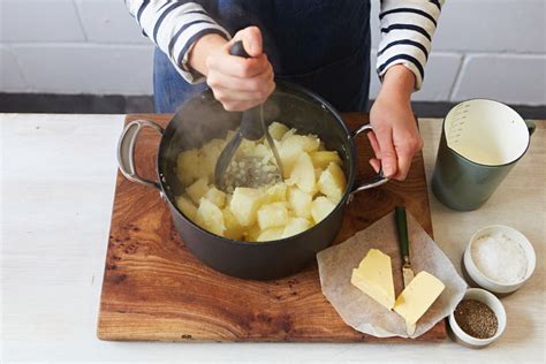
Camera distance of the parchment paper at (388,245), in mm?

1268

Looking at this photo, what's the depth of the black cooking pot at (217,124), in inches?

50.9

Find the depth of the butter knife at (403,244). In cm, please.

125.9

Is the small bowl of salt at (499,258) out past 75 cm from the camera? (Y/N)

Y.

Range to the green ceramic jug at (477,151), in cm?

132.4

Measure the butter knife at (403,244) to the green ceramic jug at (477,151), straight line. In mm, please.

181

